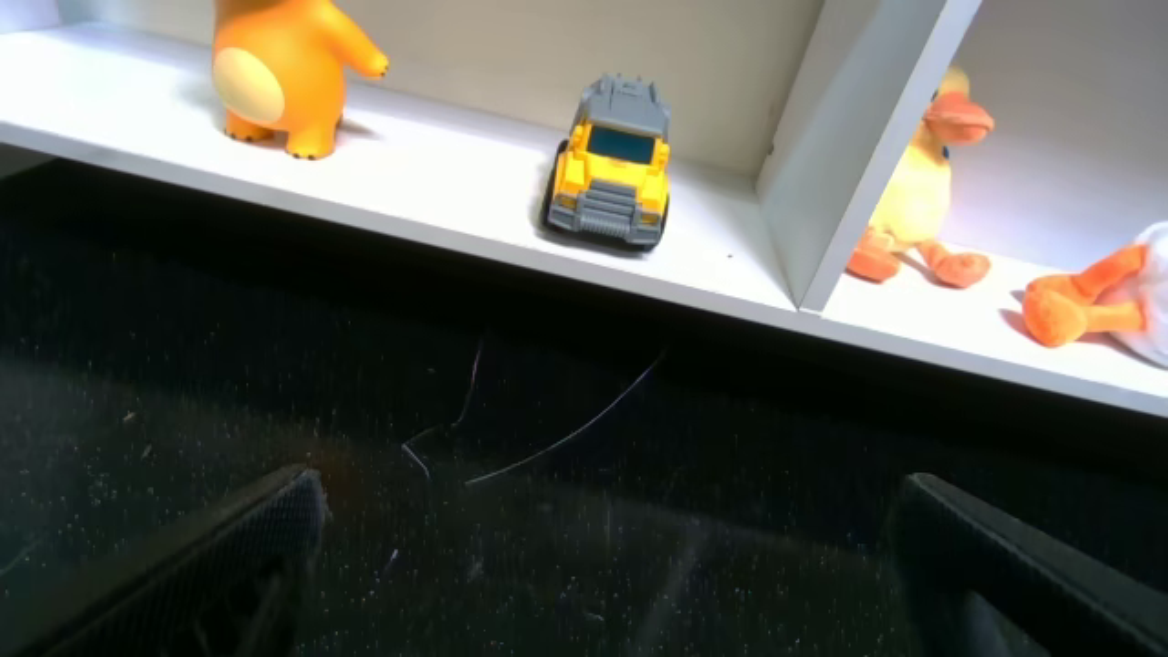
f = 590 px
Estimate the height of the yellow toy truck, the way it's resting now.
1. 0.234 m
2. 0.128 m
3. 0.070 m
3. 0.070 m
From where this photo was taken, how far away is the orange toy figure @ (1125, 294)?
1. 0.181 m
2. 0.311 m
2. 0.311 m
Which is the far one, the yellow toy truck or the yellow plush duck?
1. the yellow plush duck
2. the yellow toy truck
1. the yellow plush duck
